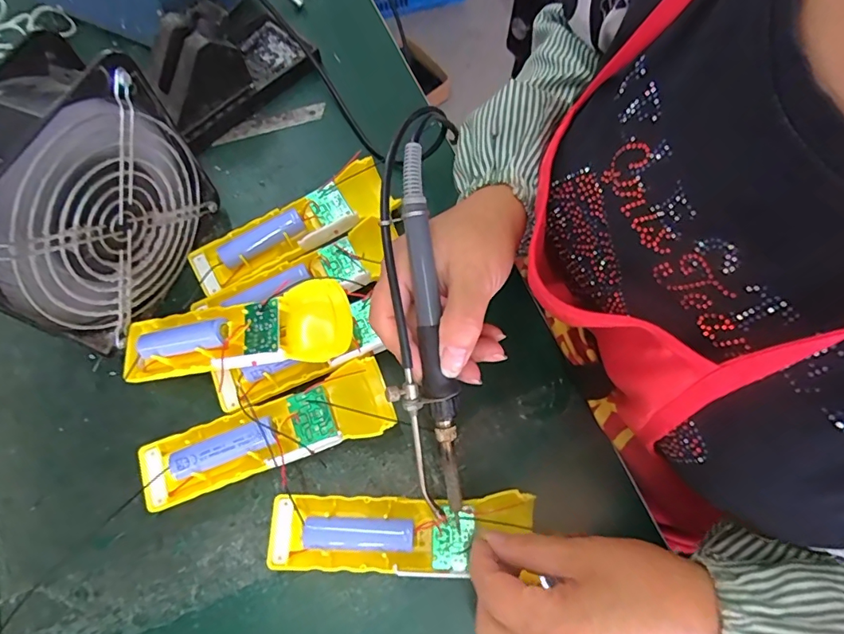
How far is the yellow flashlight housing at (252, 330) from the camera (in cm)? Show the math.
Endpoints: (127, 341), (353, 317)
Actual size: about 14.8 cm
Size in pixels = sqrt((353 - 127)^2 + (341 - 317)^2) = 227 px
Focal length: about 480 px
Depth = focal length * actual size / size in pixels = 480 * 14.8 / 227 = 31.3 cm
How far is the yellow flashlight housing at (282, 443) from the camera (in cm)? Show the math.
Endpoints: (140, 476), (385, 390)
Actual size: about 17.0 cm
Size in pixels = sqrt((385 - 140)^2 + (476 - 390)^2) = 260 px
Depth = focal length * actual size / size in pixels = 480 * 17.0 / 260 = 31.4 cm
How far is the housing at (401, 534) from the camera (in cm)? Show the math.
Endpoints: (268, 534), (532, 529)
Actual size: about 15.8 cm
Size in pixels = sqrt((532 - 268)^2 + (534 - 529)^2) = 264 px
Depth = focal length * actual size / size in pixels = 480 * 15.8 / 264 = 28.7 cm
